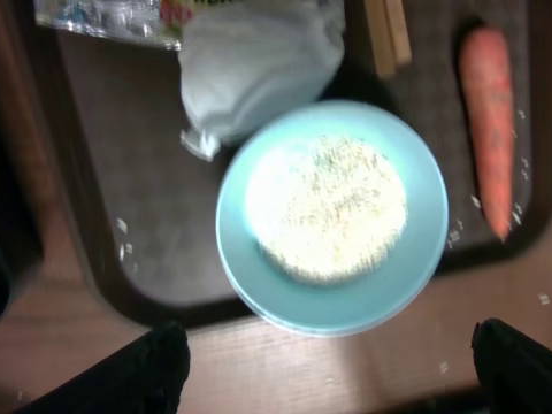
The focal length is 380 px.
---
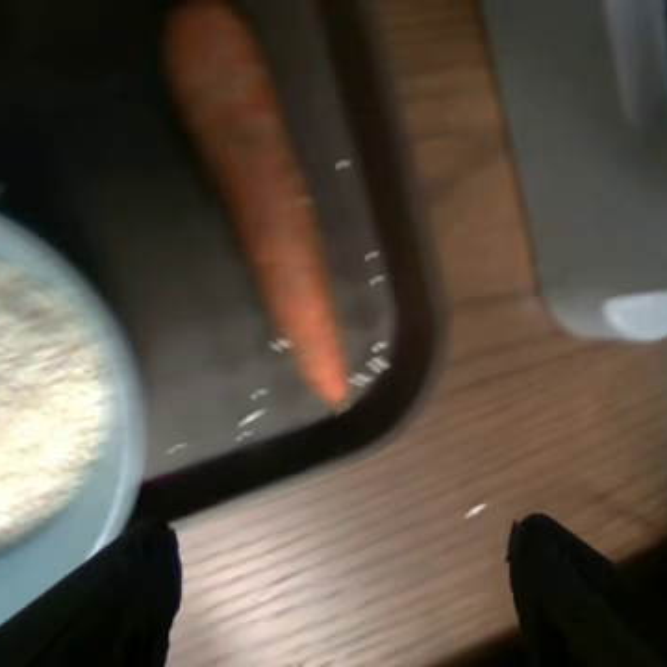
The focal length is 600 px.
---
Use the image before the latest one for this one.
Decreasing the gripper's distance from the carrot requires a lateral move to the right.
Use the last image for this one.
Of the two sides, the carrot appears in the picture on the left.
